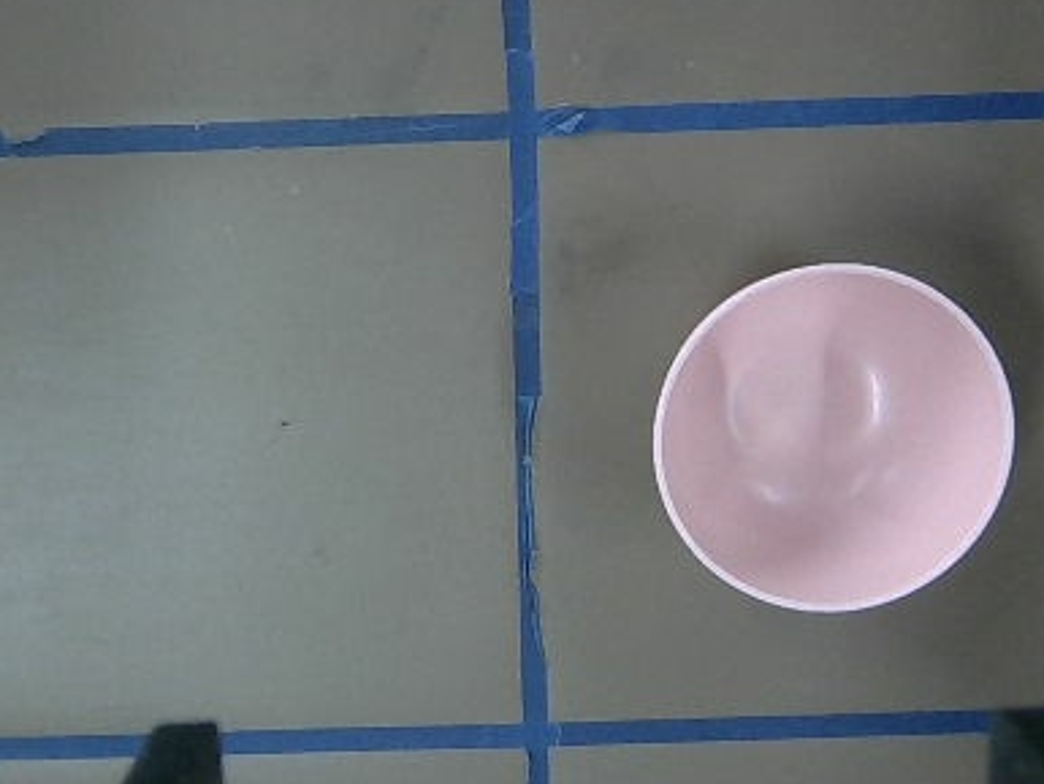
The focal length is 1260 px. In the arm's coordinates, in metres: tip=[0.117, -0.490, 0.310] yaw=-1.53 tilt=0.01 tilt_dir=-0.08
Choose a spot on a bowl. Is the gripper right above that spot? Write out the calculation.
Bowl: at (831, 435)
Going straight down, the gripper lands at: (543, 368)
Error right in the picture ~ 0.106 m
Error up in the picture ~ -0.027 m
Picture right, in the arm's axes = (cos(yaw), sin(yaw)) = (cos(-1.53), sin(-1.53)) = (0.041, -0.999)
Picture up, in the arm's axes = (-sin(yaw), cos(yaw)) = (0.999, 0.041)
Move = error right * picture right + error up * picture up = 0.106 * (0.041, -0.999) + (-0.027) * (0.999, 0.041) = (-0.023, -0.107) m
Target = tip + move = (0.117, -0.490) + (-0.023, -0.107) = (0.094, -0.597) m
Distance to move = sqrt((-0.023)**2 + (-0.107)**2) = 0.109 m
Lined up (within 0.02 m)? 0.109 >= 0.02, so no
